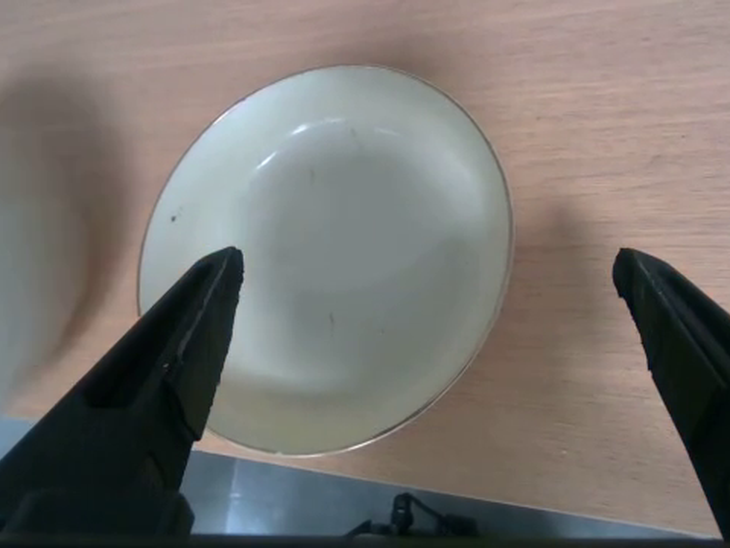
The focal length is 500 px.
How much more distant from the viewpoint is point (52, 288) than point (609, 509)?
10.7 cm farther.
How much more distant from the viewpoint is point (57, 159) than point (589, 184)?
10.4 cm farther.
How much more distant from the viewpoint is point (137, 162) than point (332, 261)?
5.6 cm farther.
Work out how far point (209, 58) is from the camera's viewpoint.
Around 27.5 cm.
Give the 3D distance separating point (209, 58) and point (589, 184).
I get 20.9 cm.
